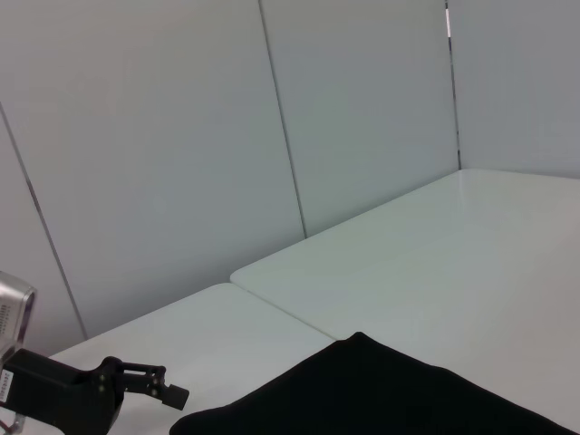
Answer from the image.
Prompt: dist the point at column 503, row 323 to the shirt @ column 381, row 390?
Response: Roughly 16.8 centimeters in a straight line.

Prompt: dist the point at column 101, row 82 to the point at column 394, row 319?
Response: Roughly 49.8 centimeters in a straight line.

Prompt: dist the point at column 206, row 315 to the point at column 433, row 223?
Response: Roughly 39.9 centimeters in a straight line.

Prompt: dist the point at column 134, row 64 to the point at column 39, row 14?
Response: Roughly 12.9 centimeters in a straight line.

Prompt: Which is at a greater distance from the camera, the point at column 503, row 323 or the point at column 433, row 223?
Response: Farther: the point at column 433, row 223

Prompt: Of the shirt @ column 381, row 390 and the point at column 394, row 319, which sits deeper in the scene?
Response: The point at column 394, row 319 is the more distant one.

